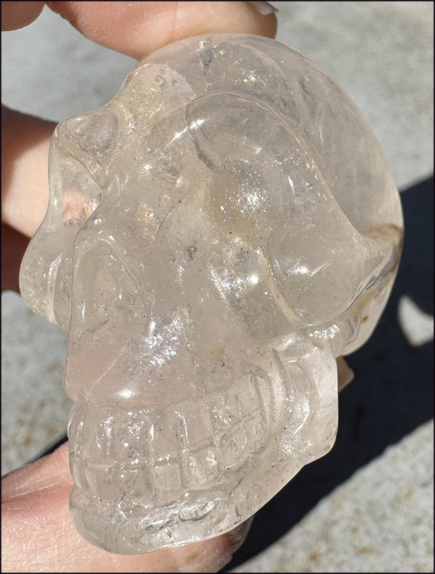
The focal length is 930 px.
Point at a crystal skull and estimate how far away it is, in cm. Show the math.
Pixel: (209, 283)
Endpoints: (153, 549), (257, 38)
Size in the image = √((257 - 153)² + (549 - 38)²) = 521 px
Physical size ≈ 6.2 cm
Distance = focal length × physical size / size in the image = 930 × 6.2 / 521 = 11.1 cm
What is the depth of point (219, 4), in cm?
14.7
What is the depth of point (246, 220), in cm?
11.1
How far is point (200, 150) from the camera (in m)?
0.109
